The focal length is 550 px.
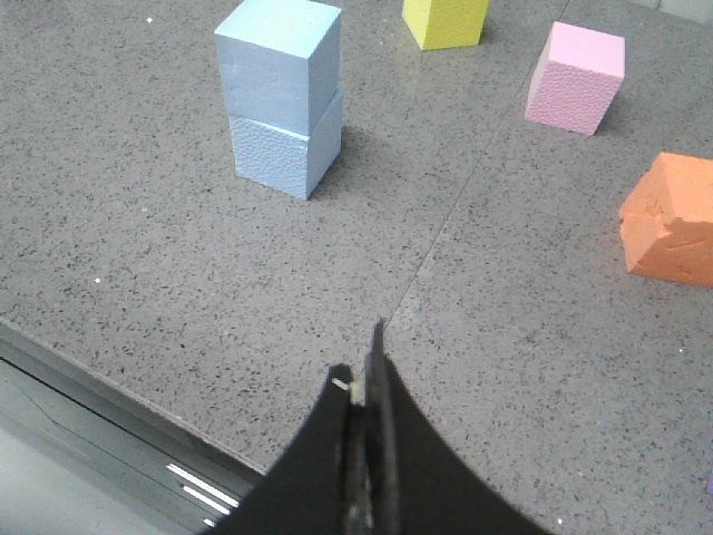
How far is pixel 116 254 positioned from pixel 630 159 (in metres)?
0.407

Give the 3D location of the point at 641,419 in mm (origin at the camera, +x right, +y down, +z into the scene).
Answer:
(168, 96, 323)

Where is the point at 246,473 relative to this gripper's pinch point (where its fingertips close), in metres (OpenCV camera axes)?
(-0.061, 0.087, 0.184)

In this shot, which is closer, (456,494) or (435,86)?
(456,494)

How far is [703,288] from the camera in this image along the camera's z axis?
0.385m

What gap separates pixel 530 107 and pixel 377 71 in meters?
0.142

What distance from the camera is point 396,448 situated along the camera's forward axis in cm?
8.0

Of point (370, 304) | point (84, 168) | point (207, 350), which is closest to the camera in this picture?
point (207, 350)

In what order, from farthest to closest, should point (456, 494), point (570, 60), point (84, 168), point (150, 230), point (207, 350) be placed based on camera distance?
point (570, 60)
point (84, 168)
point (150, 230)
point (207, 350)
point (456, 494)

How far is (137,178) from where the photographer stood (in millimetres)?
408

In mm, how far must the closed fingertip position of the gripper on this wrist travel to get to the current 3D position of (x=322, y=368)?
215

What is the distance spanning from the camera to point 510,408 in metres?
0.321

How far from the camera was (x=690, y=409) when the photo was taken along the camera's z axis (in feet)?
1.080

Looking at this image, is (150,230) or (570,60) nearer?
(150,230)

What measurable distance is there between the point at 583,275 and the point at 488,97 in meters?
0.198

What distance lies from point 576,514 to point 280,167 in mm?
278

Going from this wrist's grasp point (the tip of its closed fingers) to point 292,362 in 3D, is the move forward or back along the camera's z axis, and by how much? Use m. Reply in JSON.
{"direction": "forward", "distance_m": 0.212}

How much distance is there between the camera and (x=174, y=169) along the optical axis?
41.6cm

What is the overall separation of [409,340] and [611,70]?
0.275 metres

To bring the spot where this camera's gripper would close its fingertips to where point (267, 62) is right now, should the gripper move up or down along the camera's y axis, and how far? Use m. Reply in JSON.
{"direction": "up", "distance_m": 0.146}

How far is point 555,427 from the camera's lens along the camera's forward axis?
316 millimetres

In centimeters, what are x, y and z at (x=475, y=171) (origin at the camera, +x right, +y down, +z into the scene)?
(9.8, -6.7, 44.0)

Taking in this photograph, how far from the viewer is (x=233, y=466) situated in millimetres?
303

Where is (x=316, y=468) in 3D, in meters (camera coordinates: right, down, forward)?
(-0.005, 0.029, 0.076)

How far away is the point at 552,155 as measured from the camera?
0.458 metres

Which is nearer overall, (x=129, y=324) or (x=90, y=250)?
(x=129, y=324)

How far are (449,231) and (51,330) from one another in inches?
10.49
